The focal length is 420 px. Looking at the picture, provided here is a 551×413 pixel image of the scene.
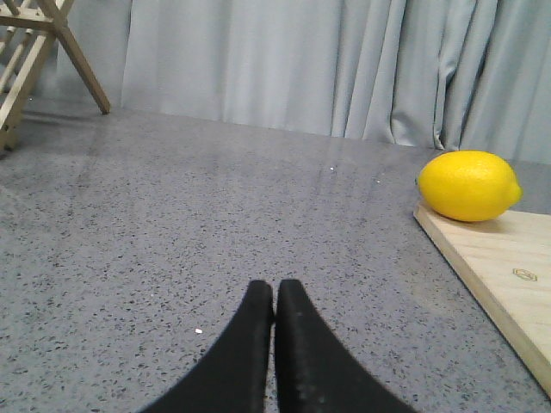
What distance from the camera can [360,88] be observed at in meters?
0.747

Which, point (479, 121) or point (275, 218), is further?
point (479, 121)

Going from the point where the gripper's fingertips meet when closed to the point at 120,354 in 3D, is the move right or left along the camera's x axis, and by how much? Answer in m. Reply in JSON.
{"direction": "left", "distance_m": 0.081}

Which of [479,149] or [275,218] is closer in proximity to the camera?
[275,218]

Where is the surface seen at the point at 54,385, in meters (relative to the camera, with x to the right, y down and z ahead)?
(-0.105, 0.093, 0.202)

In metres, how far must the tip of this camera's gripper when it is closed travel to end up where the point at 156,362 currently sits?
0.136

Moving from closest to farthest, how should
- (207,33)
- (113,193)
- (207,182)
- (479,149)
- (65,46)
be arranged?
(113,193)
(207,182)
(65,46)
(207,33)
(479,149)

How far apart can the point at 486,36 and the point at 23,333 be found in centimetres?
74.8

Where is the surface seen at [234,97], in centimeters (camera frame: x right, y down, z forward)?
(-7.6, -16.8, 77.6)

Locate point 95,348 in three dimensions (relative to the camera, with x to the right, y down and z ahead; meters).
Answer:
(-0.096, 0.084, 0.227)

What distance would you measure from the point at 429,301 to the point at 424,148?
513mm

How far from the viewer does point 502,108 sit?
77.6 centimetres

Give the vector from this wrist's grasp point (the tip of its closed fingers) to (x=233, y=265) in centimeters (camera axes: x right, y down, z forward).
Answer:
(-3.1, 2.4, 20.3)

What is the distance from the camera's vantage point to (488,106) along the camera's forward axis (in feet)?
2.458

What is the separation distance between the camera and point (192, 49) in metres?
0.732

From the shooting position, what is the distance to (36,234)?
328mm

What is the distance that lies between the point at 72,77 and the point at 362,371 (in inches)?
31.92

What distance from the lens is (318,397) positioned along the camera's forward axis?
0.066 m

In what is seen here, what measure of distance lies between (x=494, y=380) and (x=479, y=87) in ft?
2.037

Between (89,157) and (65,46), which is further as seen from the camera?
(65,46)

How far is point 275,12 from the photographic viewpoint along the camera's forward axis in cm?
71.8

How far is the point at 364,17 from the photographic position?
709 mm

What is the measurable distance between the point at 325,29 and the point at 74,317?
0.614 metres

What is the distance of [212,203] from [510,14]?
23.64 inches

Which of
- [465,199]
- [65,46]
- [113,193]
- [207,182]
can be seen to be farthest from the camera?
[65,46]

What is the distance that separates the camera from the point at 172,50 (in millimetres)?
729

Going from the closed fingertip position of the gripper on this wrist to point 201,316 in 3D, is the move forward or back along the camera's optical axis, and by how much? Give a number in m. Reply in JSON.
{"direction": "forward", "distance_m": 0.145}
